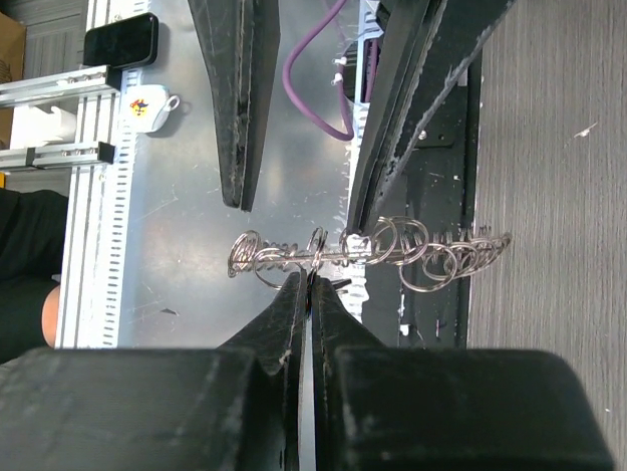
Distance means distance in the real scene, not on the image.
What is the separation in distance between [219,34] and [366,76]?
42.3 cm

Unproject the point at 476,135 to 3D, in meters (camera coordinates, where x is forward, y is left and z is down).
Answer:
(0.424, -0.177, -0.109)

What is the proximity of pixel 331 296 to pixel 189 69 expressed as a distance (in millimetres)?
540

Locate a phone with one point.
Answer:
(119, 40)

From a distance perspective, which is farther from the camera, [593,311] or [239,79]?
[593,311]

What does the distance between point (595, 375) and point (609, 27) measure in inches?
13.43

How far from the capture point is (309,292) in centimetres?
12.4

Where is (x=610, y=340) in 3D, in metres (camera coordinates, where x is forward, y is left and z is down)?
(0.367, -0.282, 0.100)

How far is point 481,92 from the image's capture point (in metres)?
0.42

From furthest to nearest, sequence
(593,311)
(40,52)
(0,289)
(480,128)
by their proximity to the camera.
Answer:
1. (40,52)
2. (0,289)
3. (480,128)
4. (593,311)

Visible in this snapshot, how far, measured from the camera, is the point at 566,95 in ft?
1.29

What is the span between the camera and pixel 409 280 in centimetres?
43.3

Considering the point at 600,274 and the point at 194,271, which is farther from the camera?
the point at 194,271

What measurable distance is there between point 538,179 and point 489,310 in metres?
0.14

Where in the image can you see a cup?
(150,105)

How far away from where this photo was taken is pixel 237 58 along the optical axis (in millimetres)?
89

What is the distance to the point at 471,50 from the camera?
0.283 feet

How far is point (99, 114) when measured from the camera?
2.013ft

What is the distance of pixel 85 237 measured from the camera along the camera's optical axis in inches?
23.78
